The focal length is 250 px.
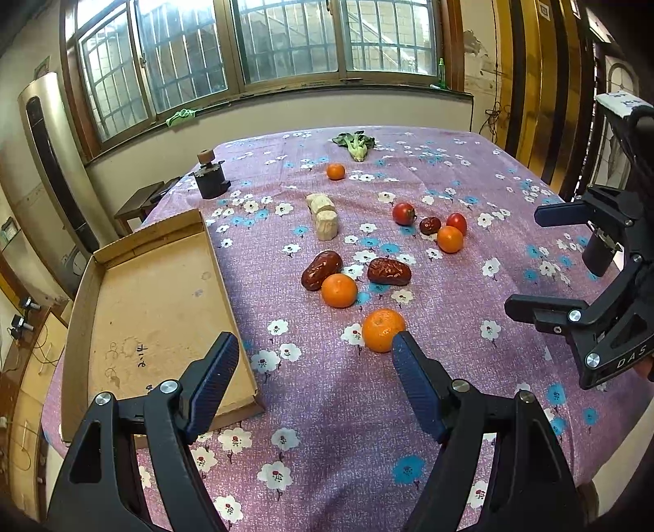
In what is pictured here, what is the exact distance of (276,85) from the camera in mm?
1191

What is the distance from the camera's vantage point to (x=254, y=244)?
0.33 m

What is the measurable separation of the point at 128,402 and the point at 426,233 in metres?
0.33

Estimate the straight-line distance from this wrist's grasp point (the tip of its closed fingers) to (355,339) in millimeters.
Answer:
90

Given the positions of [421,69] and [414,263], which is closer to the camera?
[414,263]

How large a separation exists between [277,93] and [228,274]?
4.204 feet

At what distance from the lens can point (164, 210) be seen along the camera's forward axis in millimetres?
432

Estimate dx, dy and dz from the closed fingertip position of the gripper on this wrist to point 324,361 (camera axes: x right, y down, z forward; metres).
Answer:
(0.009, 0.043, 0.068)

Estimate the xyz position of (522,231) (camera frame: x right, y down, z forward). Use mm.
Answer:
(318, -57, 285)

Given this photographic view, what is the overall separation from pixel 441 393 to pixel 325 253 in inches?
7.94

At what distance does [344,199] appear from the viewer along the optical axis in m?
0.36

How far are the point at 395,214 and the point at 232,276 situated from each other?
21.9 cm

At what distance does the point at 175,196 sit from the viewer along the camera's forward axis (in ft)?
1.52

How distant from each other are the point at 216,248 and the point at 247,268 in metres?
0.07

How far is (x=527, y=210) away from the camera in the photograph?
324mm

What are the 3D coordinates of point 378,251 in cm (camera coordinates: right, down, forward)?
(7.6, -1.9, 29.0)

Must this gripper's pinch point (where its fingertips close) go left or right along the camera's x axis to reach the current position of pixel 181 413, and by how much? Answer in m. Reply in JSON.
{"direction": "left", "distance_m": 0.042}

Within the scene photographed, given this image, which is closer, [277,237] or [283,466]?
[283,466]

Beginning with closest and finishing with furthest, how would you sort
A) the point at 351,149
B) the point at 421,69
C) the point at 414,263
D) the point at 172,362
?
1. the point at 172,362
2. the point at 414,263
3. the point at 351,149
4. the point at 421,69

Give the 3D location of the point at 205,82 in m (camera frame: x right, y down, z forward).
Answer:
(-0.712, -1.220, 1.204)

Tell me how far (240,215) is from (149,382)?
28.2 cm

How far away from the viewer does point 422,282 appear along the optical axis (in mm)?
247

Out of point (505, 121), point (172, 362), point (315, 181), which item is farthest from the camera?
point (505, 121)

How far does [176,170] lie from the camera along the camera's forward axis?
4.634 ft

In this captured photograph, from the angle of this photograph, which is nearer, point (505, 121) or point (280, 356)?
point (280, 356)

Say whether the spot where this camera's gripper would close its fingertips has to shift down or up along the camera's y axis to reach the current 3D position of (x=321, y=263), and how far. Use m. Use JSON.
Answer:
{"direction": "up", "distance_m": 0.039}

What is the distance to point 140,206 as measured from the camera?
3.977 feet
